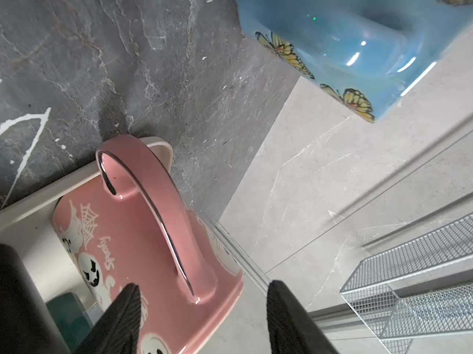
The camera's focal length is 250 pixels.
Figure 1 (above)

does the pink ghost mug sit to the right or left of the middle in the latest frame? left
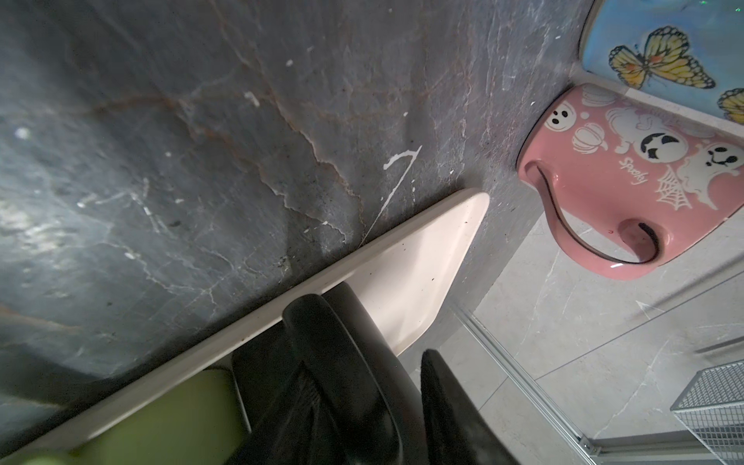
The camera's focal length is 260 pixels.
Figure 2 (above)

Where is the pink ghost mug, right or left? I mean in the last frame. right
